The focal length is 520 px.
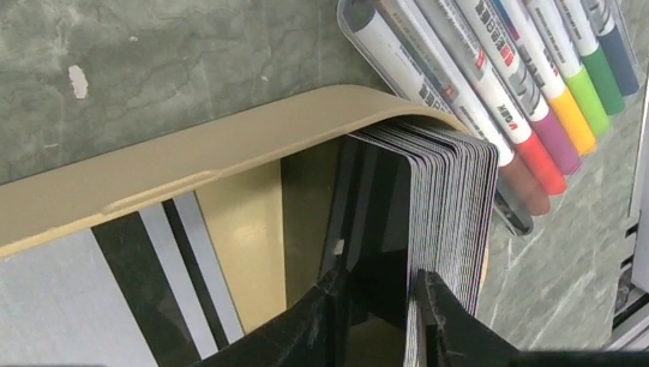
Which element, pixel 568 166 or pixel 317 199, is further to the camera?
pixel 568 166

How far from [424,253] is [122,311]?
9.6 centimetres

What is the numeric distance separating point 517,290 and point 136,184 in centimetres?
22.1

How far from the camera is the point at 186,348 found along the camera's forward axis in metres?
0.184

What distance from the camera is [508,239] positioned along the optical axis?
0.256 meters

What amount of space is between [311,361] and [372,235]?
5.2 cm

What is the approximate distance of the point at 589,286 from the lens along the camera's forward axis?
31.7 centimetres

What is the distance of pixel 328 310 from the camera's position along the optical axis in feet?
0.390

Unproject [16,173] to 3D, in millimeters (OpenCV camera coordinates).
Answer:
(-78, -2, 146)

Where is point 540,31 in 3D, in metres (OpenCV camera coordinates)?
(0.084, -0.059, 0.196)

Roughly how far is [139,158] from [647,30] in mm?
258

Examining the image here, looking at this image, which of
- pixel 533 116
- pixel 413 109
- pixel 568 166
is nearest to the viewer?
pixel 413 109

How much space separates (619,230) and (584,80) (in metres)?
0.145

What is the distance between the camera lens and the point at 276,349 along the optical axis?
0.087 meters

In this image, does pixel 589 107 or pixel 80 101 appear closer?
pixel 80 101

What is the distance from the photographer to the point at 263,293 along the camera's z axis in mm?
191

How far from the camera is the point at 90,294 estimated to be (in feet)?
0.534

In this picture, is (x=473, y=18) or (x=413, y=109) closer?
(x=413, y=109)

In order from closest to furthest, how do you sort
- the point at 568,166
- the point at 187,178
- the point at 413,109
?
the point at 187,178, the point at 413,109, the point at 568,166

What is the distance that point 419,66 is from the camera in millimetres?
178

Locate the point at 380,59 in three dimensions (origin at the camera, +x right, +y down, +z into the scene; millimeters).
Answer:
(19, -41, 173)

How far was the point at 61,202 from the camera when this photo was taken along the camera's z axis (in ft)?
0.410

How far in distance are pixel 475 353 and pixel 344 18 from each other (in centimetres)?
12.4
